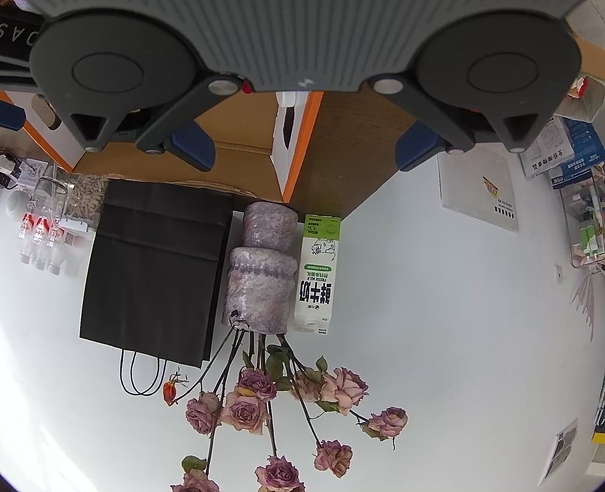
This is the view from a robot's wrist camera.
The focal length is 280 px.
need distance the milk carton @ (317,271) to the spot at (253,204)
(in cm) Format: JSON {"answer_cm": 18}
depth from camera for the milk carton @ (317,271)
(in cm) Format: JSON {"answer_cm": 55}
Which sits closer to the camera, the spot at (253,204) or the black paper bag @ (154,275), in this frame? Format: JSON {"answer": "black paper bag @ (154,275)"}
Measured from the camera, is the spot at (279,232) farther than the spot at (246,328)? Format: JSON {"answer": true}
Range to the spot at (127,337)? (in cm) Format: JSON {"answer_cm": 43}
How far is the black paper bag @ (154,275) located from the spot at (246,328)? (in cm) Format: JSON {"answer_cm": 19}
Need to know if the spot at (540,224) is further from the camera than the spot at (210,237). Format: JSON {"answer": true}
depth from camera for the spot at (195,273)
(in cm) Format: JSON {"answer_cm": 48}
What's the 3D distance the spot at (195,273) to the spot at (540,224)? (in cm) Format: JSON {"answer_cm": 134}
